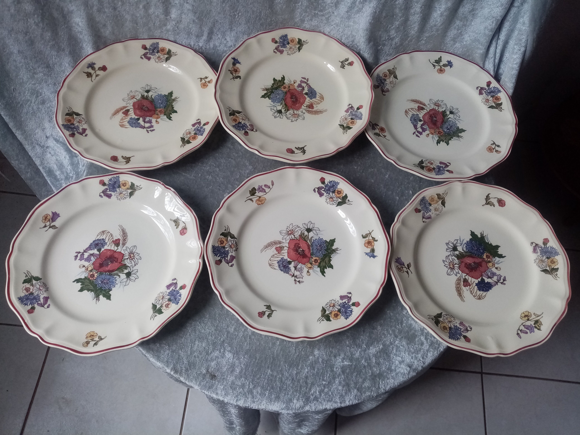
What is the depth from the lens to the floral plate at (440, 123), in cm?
66.9
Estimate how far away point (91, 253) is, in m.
0.55
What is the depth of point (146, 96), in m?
0.64
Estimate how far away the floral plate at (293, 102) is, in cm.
66.5
